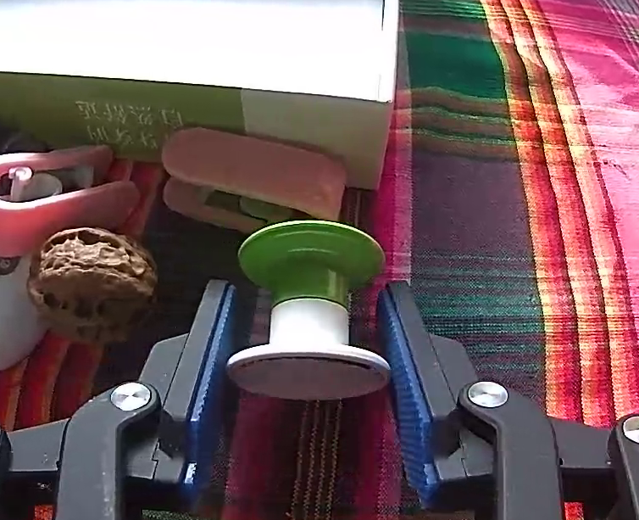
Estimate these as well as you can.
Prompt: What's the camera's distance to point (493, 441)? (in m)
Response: 0.076 meters from the camera.

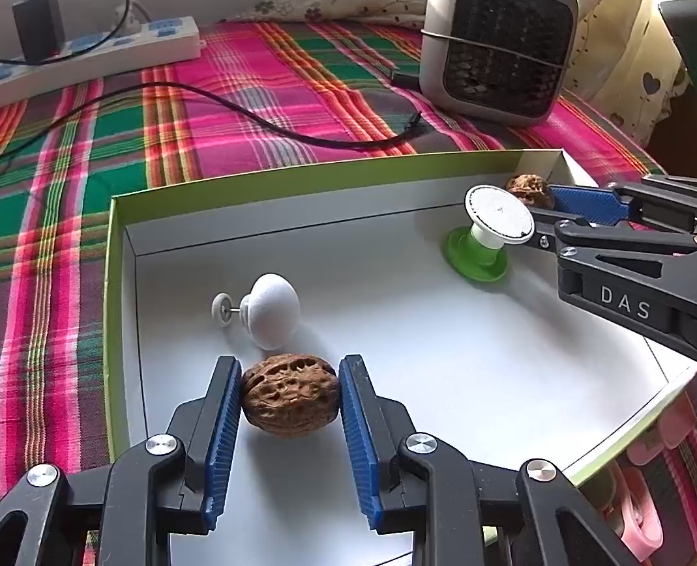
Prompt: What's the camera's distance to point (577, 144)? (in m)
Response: 0.307 meters from the camera.

